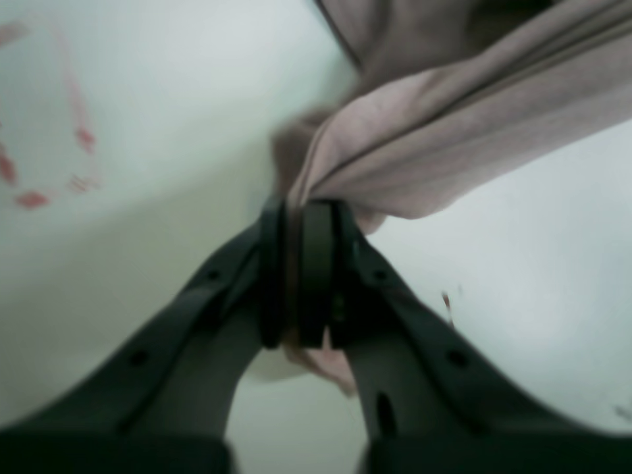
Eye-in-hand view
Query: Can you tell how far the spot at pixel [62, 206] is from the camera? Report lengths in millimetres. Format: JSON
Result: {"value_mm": 278}
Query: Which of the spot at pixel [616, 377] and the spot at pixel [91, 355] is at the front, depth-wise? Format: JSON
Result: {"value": "spot at pixel [616, 377]"}
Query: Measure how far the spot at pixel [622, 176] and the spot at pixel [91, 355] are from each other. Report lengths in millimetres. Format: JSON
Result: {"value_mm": 394}
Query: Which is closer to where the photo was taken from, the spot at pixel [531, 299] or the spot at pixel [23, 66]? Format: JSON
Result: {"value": "spot at pixel [531, 299]"}
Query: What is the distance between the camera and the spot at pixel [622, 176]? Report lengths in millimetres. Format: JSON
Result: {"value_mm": 227}
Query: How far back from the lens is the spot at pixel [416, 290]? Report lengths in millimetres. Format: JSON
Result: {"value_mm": 242}
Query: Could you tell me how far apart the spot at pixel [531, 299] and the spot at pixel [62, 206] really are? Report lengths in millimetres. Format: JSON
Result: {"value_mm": 350}
